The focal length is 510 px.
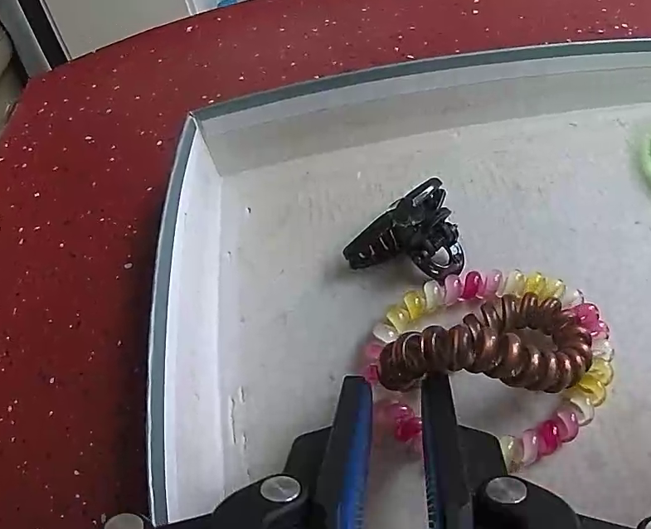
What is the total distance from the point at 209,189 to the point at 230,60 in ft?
0.408

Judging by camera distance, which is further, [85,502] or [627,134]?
[627,134]

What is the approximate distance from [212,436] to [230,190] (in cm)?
10.4

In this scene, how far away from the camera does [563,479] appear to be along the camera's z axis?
4.72 inches

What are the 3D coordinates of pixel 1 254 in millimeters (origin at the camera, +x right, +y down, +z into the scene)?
(-171, -5, 229)

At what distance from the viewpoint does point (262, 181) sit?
0.685 ft

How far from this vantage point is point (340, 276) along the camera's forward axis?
174 millimetres

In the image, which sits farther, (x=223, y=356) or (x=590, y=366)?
(x=223, y=356)

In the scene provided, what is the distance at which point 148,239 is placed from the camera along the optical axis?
210 mm

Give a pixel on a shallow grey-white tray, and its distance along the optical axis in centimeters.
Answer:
[197, 274], 17.1 centimeters

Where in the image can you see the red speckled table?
(65, 233)

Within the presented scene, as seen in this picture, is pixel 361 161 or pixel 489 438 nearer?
pixel 489 438

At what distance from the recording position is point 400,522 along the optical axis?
0.125 meters

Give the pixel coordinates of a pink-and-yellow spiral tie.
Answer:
[562,424]

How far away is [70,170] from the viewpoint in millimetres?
254

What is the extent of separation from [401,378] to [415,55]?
18.2 centimetres

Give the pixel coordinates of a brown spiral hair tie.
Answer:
[496, 341]

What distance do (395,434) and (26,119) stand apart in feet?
1.048

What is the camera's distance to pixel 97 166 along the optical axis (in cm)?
25.0

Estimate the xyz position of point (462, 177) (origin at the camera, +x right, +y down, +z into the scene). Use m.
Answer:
(0.052, -0.034, 0.189)

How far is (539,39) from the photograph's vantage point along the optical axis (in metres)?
0.244
